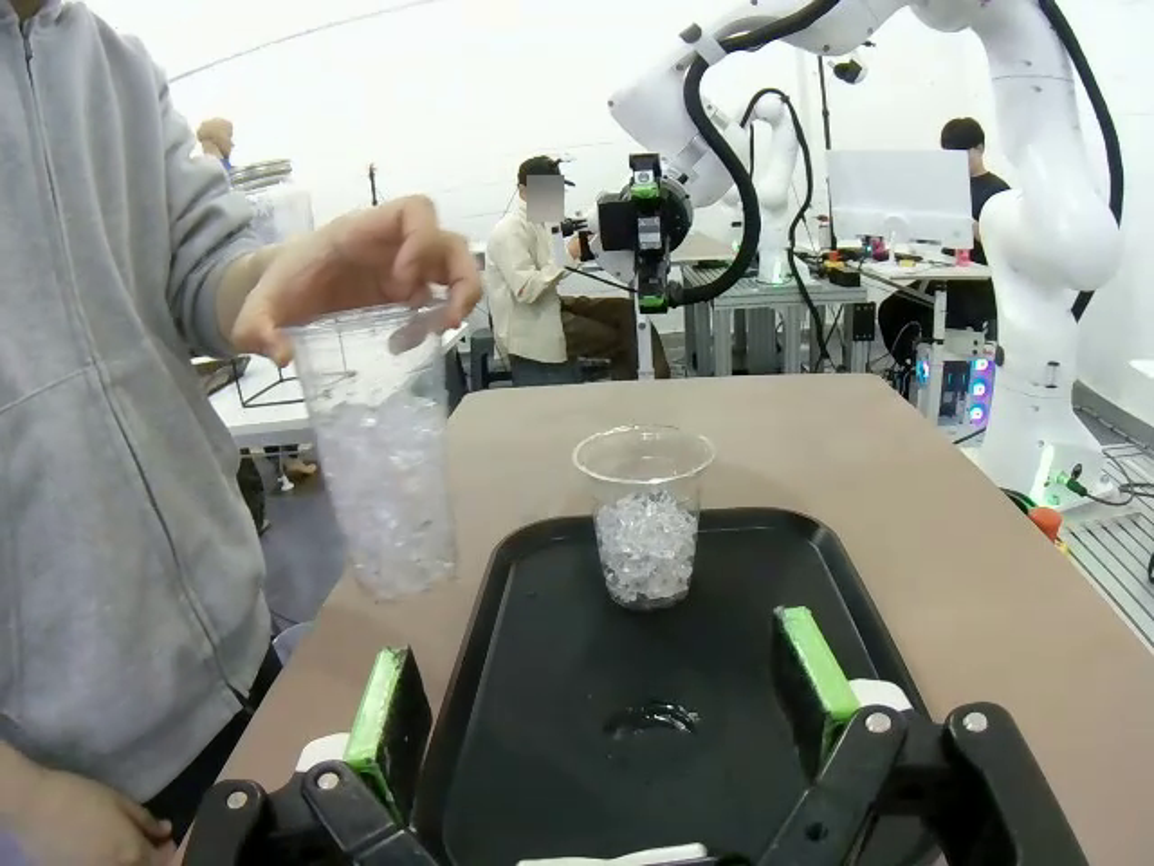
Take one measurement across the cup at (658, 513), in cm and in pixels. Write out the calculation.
Real size ≈ 12.3 cm
Endpoints: (636, 427), (681, 598)
Apparent size = √((681 - 636)² + (598 - 427)²) = 177 px
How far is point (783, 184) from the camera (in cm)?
217.4
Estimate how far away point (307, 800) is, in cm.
8.7
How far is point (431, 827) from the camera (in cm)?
27.3
